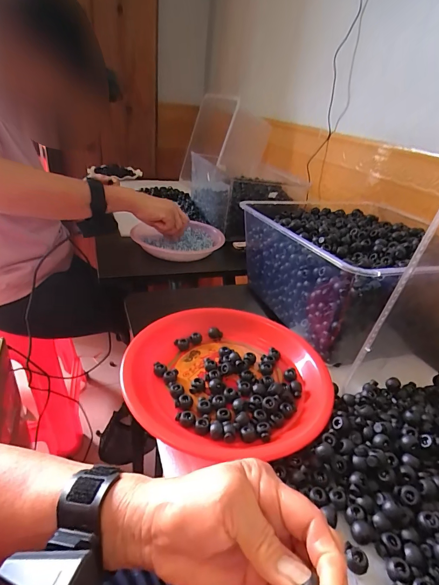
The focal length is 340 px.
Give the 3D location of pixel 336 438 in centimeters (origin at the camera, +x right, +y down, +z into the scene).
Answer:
(11.0, 13.7, 32.0)

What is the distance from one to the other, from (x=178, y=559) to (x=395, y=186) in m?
0.663

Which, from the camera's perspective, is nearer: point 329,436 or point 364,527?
point 364,527

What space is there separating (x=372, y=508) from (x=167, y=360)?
25.0 cm

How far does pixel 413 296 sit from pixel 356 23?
2.062 feet

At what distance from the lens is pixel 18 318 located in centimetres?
88.3

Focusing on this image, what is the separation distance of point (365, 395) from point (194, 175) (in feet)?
2.881

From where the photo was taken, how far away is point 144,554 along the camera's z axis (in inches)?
8.77

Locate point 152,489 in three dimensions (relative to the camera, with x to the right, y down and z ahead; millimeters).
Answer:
(-48, 140, 241)

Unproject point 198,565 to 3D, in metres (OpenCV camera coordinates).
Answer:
(-0.014, 0.174, 0.217)

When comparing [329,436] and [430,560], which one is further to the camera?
[329,436]

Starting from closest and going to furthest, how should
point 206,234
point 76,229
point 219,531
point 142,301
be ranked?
point 219,531 → point 142,301 → point 76,229 → point 206,234

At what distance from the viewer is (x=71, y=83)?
0.755 metres

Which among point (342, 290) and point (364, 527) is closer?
point (364, 527)

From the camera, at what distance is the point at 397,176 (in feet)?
2.004

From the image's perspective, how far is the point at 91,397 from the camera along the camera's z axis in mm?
1299

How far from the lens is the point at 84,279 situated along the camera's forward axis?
3.024ft

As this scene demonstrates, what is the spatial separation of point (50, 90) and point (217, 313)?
2.432 ft

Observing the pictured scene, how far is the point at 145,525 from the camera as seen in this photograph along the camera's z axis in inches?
8.78

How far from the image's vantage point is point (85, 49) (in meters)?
0.594

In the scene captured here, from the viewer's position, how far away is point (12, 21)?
713 mm

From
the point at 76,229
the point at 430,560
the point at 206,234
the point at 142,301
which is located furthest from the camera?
the point at 206,234

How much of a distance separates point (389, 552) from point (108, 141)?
1137 mm
